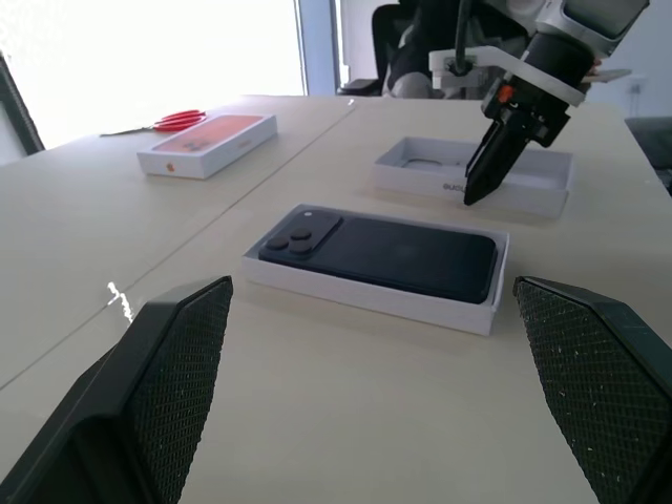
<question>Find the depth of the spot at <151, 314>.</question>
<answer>I'd estimate 7.2 cm.</answer>
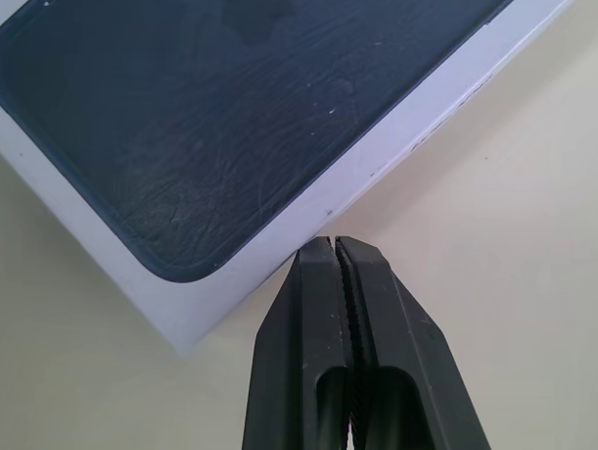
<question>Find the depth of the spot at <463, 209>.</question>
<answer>I'd estimate 12.5 cm.</answer>
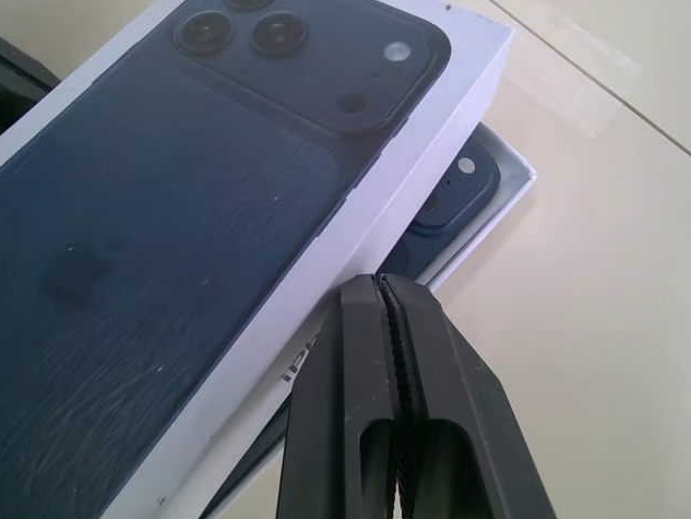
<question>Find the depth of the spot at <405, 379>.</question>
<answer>I'd estimate 6.4 cm.</answer>
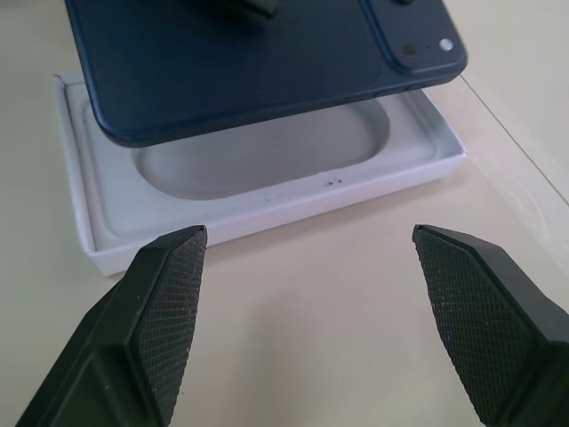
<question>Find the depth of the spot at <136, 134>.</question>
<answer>I'd estimate 12.0 cm.</answer>
